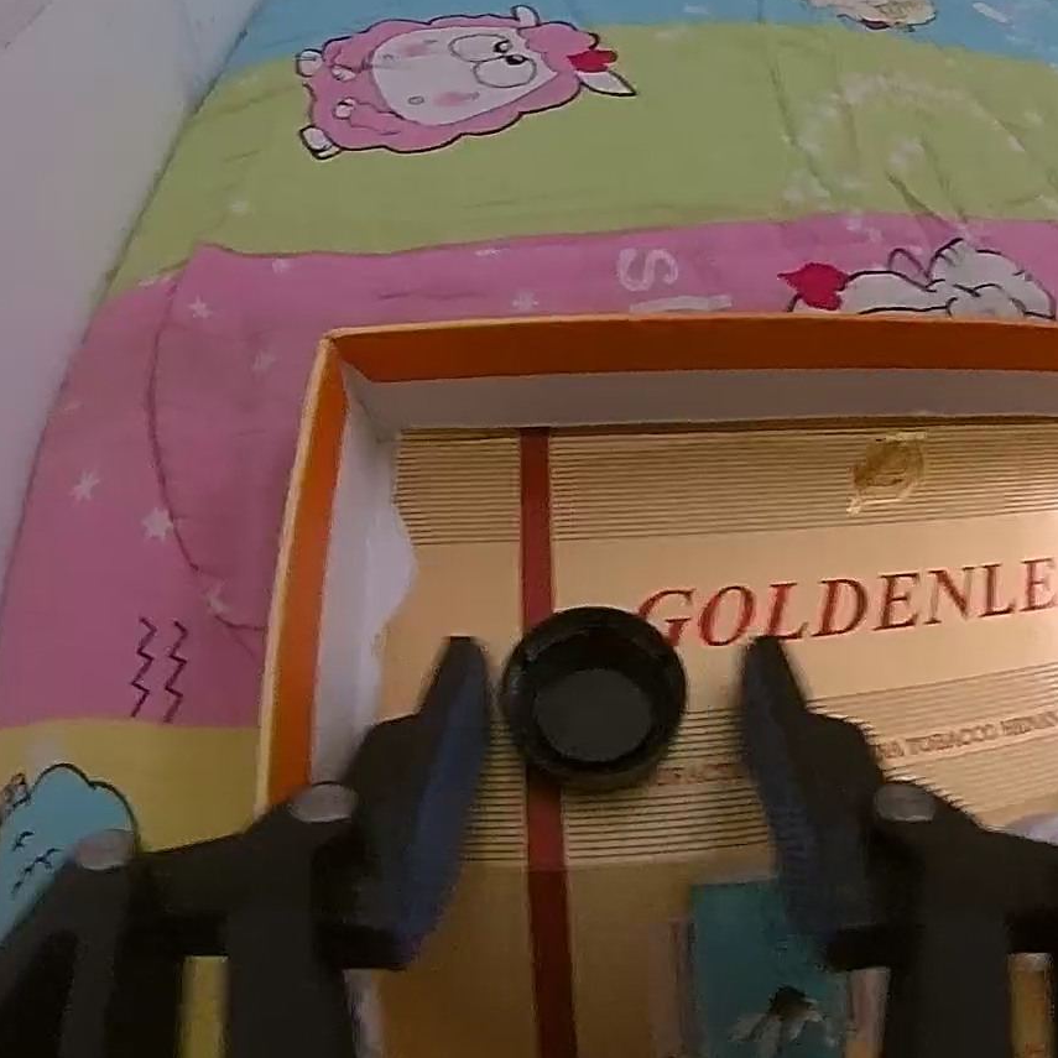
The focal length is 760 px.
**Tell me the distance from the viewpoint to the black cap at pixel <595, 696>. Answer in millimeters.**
About 119 millimeters.

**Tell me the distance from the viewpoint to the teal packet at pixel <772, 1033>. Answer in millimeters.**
About 86 millimeters.

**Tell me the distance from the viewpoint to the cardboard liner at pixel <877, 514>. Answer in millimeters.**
About 150 millimeters.

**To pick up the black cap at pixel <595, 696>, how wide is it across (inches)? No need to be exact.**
Roughly 1 inch.

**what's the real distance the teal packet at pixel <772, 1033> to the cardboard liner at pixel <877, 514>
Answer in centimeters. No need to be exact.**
Straight line: 10 centimeters.

